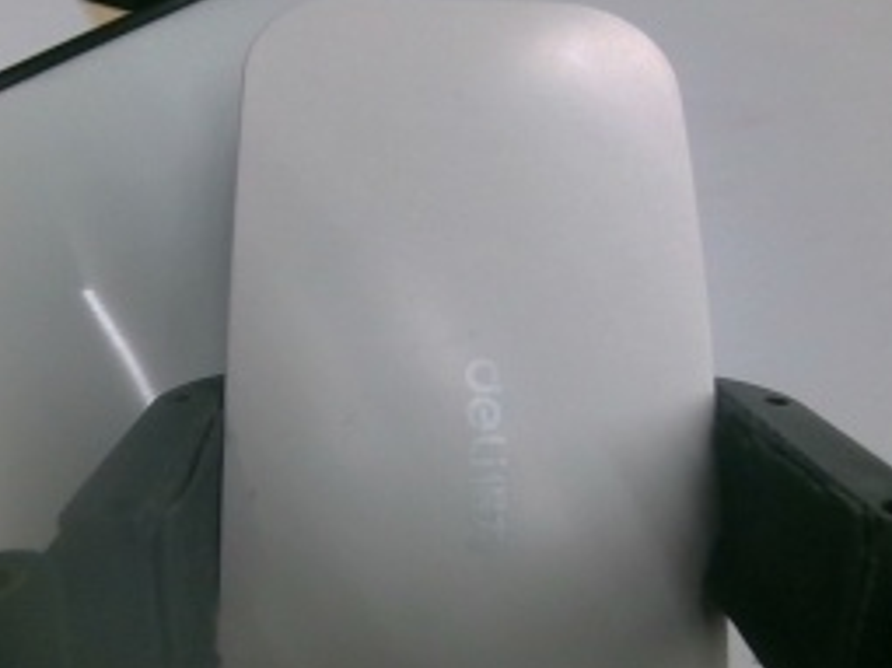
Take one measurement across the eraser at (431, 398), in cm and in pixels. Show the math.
Real size ~ 5.7 cm
Edges: (229, 398), (711, 398)
Size in pixels = 711 - 229 = 482 px
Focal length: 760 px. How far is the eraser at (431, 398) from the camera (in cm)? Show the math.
Distance = focal length * real size / size in pixels = 760 * 5.7 / 482 = 9.0 cm
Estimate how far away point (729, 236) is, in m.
0.137
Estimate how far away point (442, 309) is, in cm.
9.1
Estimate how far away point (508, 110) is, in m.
0.098
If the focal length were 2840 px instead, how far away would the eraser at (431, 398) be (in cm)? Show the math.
Distance = focal length * real size / size in pixels = 2840 * 5.7 / 482 = 33.6 cm
